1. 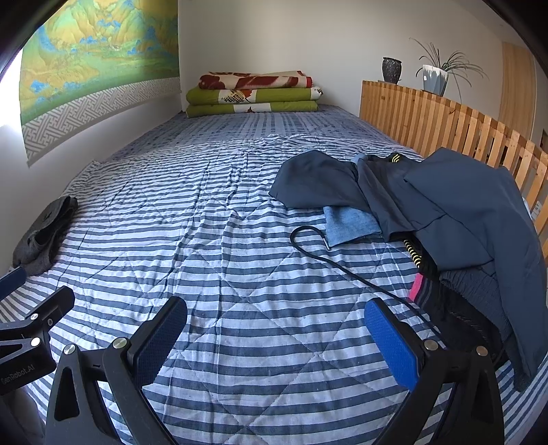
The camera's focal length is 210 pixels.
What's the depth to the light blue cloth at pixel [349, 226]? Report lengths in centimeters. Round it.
Around 28 cm
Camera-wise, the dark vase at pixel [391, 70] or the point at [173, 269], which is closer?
The point at [173, 269]
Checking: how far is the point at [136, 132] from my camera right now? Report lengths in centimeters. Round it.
Around 92 cm
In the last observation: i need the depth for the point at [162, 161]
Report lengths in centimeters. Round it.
Around 56 cm
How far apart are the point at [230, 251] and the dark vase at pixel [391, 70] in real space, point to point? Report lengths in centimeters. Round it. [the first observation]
Around 121 cm
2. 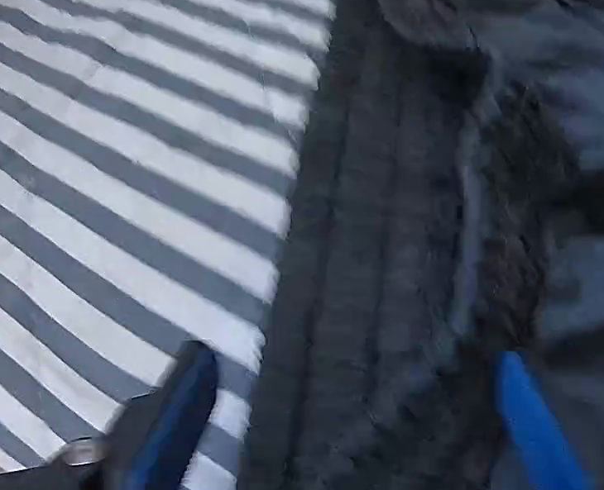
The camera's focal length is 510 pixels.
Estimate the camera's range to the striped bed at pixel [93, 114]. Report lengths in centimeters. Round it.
Around 20 cm
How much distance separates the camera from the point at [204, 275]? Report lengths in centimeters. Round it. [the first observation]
Around 25 cm
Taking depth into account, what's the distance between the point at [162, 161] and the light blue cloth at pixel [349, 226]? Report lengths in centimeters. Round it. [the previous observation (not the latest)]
Around 57 cm
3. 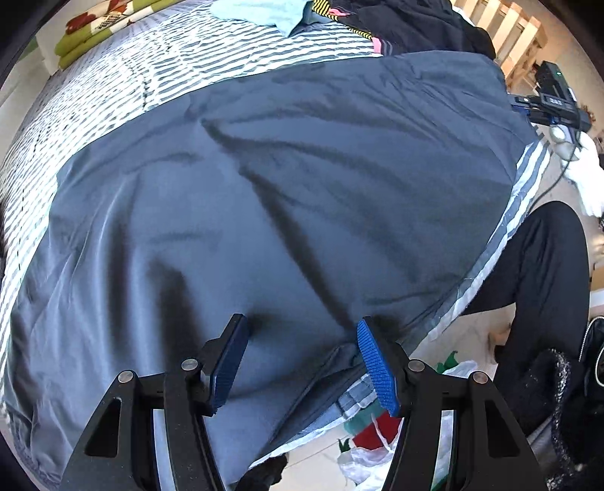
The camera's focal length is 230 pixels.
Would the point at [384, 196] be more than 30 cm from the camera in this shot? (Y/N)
N
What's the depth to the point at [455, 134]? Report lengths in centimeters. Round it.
Around 17 cm
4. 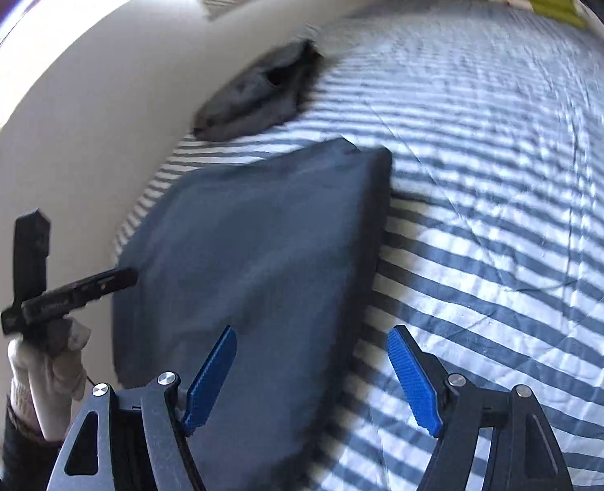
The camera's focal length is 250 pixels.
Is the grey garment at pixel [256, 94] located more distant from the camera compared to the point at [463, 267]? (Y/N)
Y
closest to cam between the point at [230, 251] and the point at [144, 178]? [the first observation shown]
The point at [230, 251]
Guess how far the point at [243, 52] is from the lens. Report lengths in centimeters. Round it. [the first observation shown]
Around 112 cm
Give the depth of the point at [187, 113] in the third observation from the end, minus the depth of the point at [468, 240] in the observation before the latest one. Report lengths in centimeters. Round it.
6 cm
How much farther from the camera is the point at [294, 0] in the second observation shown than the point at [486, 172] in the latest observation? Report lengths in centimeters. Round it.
8 cm
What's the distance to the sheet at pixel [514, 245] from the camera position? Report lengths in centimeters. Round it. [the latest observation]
Around 11 cm
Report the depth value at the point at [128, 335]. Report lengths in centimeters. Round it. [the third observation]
Around 11 cm
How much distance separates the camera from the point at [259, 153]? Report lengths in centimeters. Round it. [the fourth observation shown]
Around 29 cm
